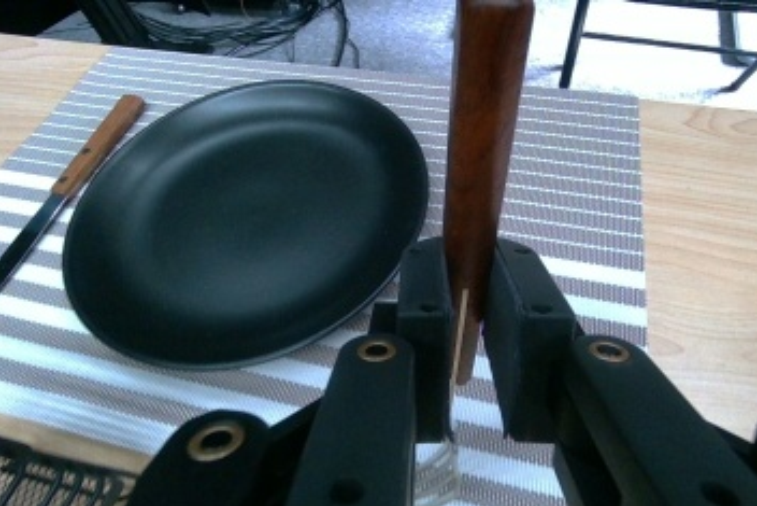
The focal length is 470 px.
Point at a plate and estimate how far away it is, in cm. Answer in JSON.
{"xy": [250, 214], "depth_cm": 29.3}
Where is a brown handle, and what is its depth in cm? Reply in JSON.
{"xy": [125, 113], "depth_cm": 35.8}
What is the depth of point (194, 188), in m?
0.30
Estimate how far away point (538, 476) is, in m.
0.21
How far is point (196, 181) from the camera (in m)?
0.31
